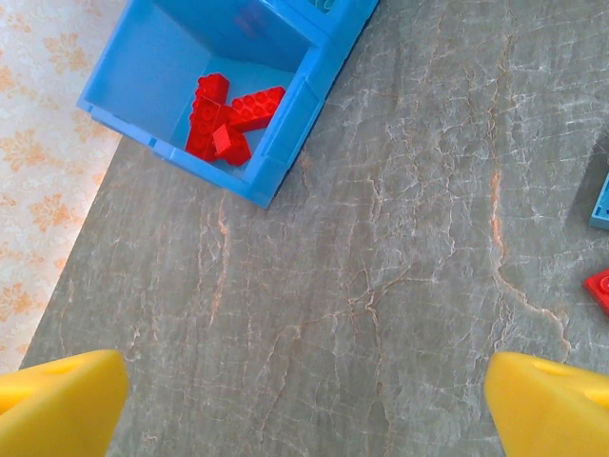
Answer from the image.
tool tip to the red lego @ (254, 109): 13.1 inches.
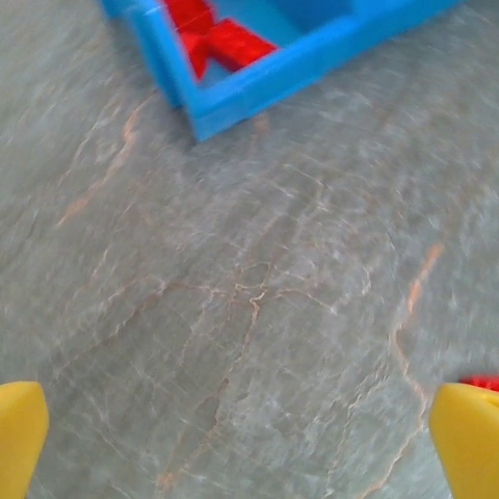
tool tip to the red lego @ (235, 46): 12.8 inches.
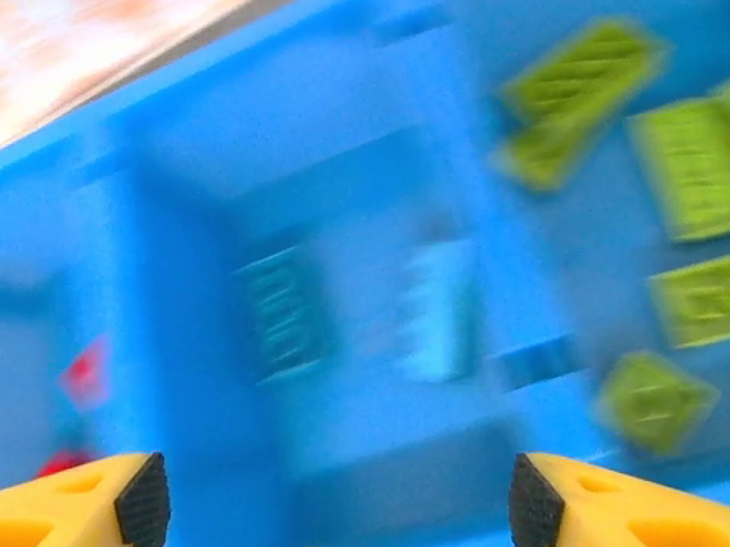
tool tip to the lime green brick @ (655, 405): 8.0 inches.
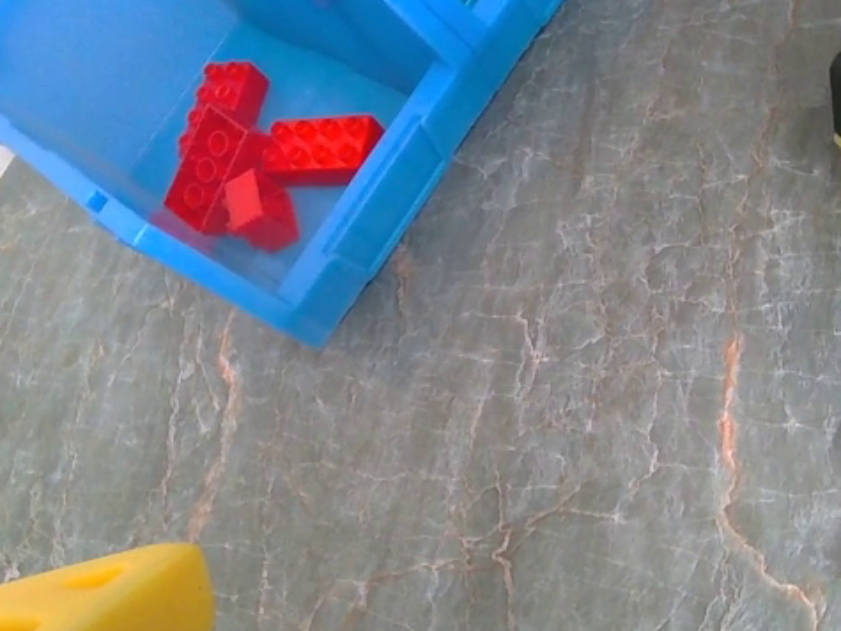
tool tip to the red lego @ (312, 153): 12.6 inches.
